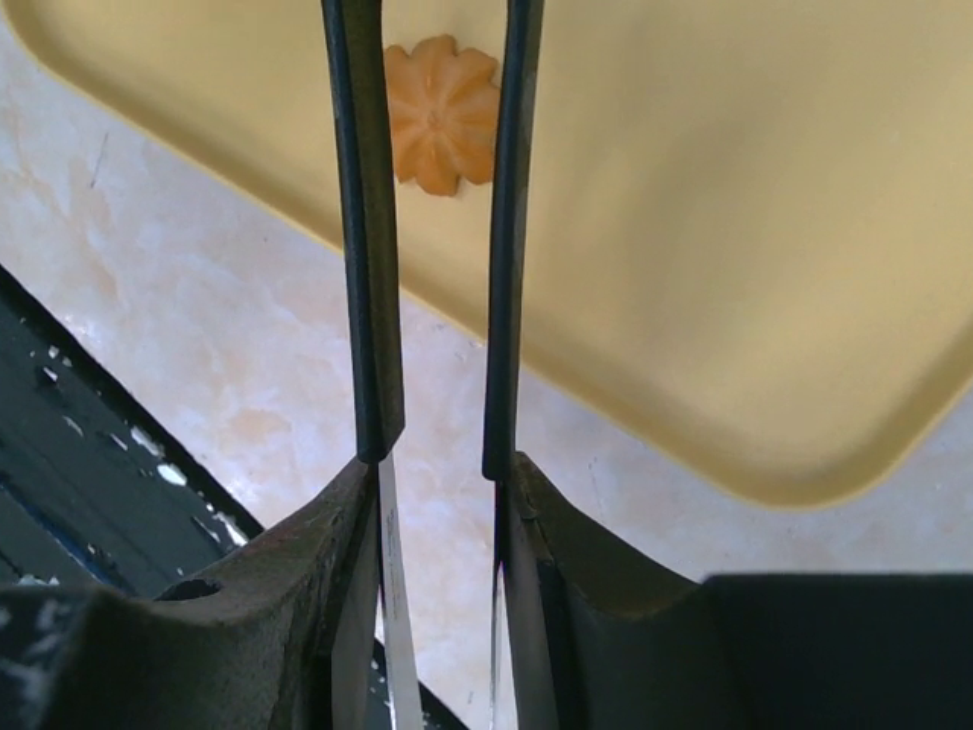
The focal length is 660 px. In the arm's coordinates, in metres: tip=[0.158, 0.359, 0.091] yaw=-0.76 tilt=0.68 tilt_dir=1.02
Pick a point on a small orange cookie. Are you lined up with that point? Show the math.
Small orange cookie: at (443, 95)
Where the gripper would land, going straight down: (488, 382)
Error right in the image ≈ -0.011 m
Error up in the image ≈ 0.087 m
Image right, in the arm's axes = (cos(yaw), sin(yaw)) = (cos(-0.76), sin(-0.76)) = (0.725, -0.689)
Image up, in the arm's axes = (-sin(yaw), cos(yaw)) = (0.689, 0.725)
Move = error right · image right + error up · image up = -0.011 · (0.725, -0.689) + 0.087 · (0.689, 0.725) = (0.052, 0.071) m
New position = tip + move = (0.158, 0.359) + (0.052, 0.071) = (0.210, 0.430) m
Length of the move = √(0.052² + 0.071²) = 0.088 m
Lined up (within 0.02 m)? 0.088 ≥ 0.02, so no
